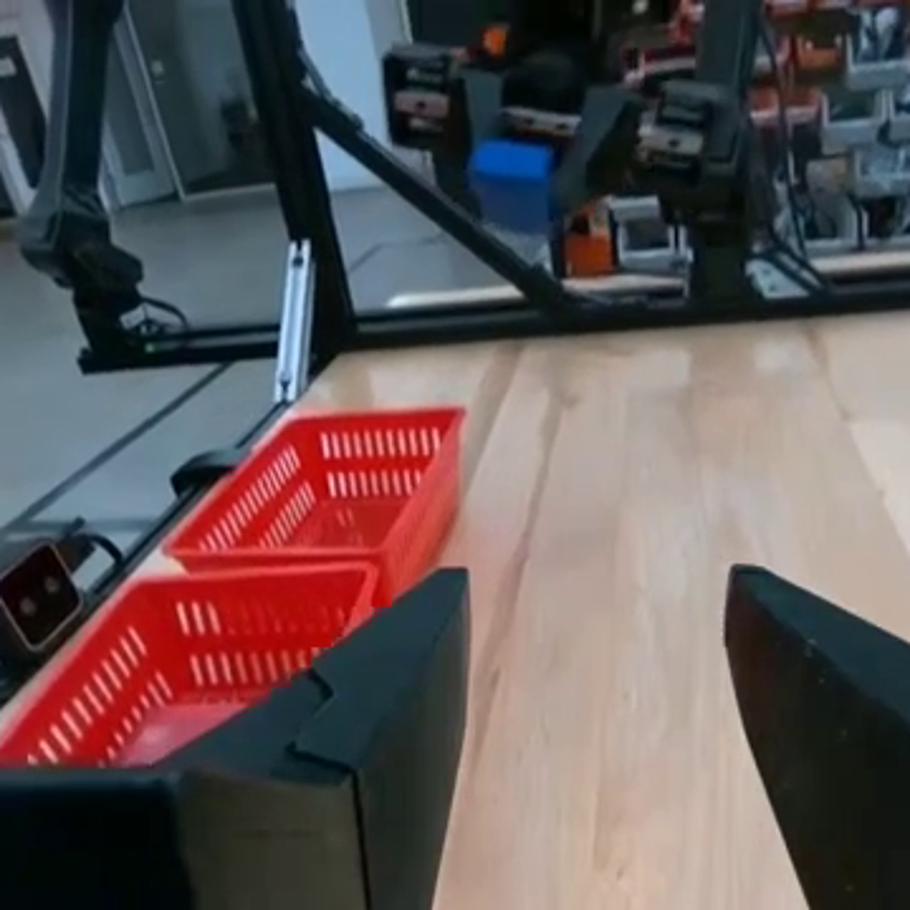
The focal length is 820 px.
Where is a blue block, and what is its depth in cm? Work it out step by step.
Pixel: (509, 165)
Edge pixels: (513, 142), (513, 228)
Size in the image = 228 - 142 = 86 px
Physical size ≈ 4.2 cm
Distance from the camera = focal length · physical size / size in the image = 820 · 4.2 / 86 = 40.0 cm
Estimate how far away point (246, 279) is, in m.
3.585
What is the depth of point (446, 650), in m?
0.085
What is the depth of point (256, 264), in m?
3.825
